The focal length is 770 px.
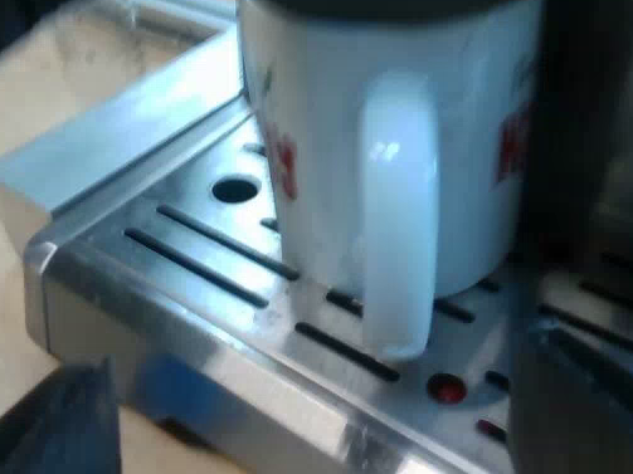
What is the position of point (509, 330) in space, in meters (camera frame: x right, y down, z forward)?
(0.057, 0.028, 0.230)

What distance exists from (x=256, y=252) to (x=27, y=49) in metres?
0.330

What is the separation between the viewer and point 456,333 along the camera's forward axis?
230mm

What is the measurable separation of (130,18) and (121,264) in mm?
181

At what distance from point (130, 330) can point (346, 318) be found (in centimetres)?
7.0

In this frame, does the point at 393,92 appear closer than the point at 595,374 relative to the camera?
No

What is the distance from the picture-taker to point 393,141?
0.541ft

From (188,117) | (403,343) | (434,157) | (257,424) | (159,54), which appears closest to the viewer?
(434,157)

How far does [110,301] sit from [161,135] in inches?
4.02

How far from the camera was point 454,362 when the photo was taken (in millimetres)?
222

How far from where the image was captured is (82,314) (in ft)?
0.858

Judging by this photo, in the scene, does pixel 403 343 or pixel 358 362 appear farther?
pixel 358 362

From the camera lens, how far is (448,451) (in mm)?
201

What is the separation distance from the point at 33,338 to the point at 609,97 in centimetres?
22.2

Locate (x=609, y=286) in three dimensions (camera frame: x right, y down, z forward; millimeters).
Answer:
(90, 15, 241)

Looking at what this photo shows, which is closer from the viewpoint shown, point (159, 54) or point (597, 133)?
point (597, 133)

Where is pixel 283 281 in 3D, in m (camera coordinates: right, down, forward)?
(-0.011, 0.014, 0.250)

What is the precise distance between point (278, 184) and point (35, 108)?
27.6 centimetres

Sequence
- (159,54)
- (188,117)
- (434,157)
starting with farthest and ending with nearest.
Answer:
(159,54), (188,117), (434,157)

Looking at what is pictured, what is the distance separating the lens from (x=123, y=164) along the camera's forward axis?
31.5 centimetres

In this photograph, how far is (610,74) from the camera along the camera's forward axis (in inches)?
8.96

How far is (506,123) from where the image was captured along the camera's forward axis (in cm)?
20.8

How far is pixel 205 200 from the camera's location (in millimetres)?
284
